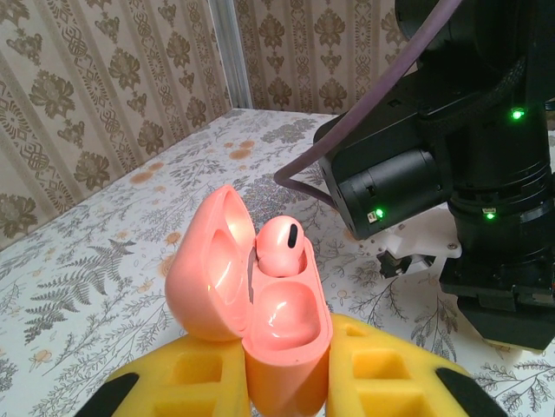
how far is the lid from the camera along each axis (x right, y down, z forward)? give three numbers in cm.
Answer: (-1.4, 1.4, 6.6)
Estimate the camera-relative 3D coordinates of the earbud. Units: cm. Axes: x right, y down, z forward.
Answer: (0.0, 0.9, 10.1)
